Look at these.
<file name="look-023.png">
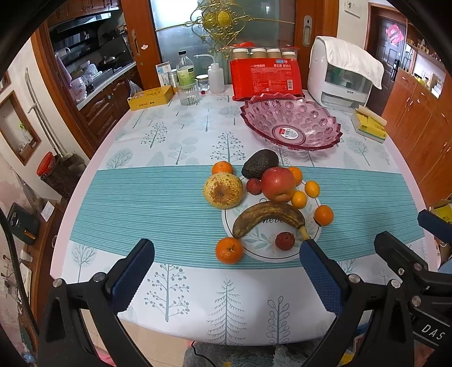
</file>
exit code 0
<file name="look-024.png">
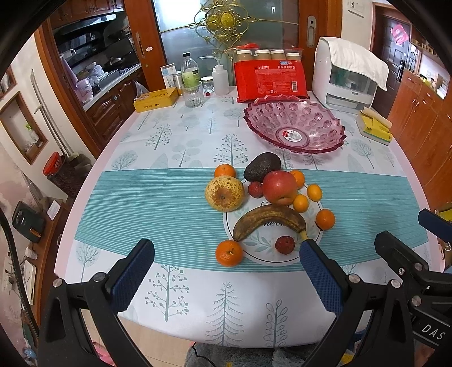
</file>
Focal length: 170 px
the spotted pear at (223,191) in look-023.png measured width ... 7.0 cm.
